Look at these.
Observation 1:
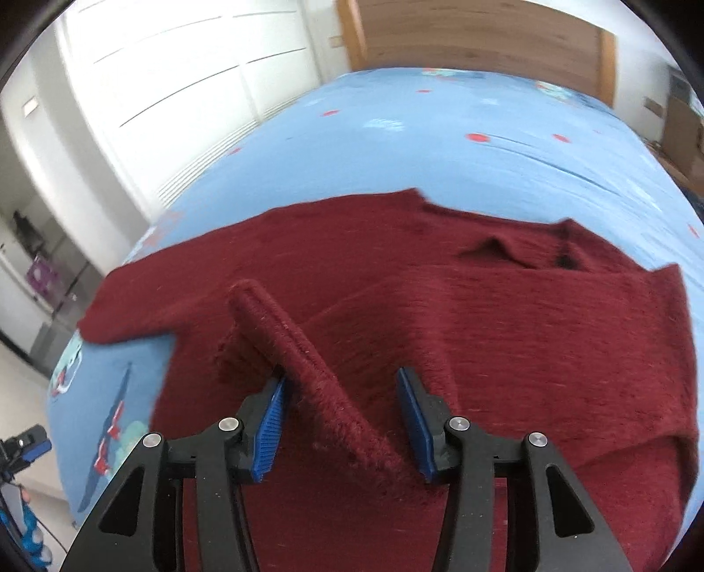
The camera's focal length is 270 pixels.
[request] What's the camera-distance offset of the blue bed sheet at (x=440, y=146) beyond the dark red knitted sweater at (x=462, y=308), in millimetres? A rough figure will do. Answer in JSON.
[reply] {"value_mm": 186}
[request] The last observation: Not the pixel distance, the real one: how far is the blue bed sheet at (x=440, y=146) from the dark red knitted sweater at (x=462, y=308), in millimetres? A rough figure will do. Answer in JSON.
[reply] {"value_mm": 316}
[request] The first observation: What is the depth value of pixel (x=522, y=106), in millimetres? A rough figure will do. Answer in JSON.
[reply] {"value_mm": 487}
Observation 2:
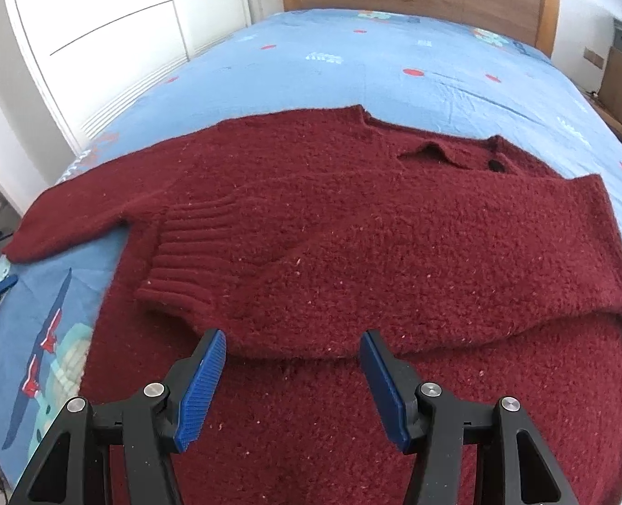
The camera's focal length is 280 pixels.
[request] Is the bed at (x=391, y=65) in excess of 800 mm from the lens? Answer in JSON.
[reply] {"value": false}
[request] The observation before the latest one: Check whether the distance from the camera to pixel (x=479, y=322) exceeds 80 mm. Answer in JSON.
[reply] {"value": true}
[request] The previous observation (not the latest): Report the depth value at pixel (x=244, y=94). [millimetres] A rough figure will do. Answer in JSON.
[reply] {"value_mm": 897}
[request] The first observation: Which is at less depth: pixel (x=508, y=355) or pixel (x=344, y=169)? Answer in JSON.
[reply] {"value": "pixel (x=508, y=355)"}
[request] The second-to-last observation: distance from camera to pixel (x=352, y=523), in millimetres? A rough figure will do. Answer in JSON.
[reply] {"value_mm": 114}
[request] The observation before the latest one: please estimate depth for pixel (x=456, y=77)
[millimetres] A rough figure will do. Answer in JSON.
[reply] {"value_mm": 752}
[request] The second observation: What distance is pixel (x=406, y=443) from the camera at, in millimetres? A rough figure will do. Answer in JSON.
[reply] {"value_mm": 61}
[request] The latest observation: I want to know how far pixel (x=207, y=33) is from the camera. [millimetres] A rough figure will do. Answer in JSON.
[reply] {"value_mm": 1041}
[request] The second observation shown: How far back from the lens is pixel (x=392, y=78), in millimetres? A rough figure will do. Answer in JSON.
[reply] {"value_mm": 402}
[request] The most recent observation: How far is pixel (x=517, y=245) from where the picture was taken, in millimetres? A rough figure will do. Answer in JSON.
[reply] {"value_mm": 174}
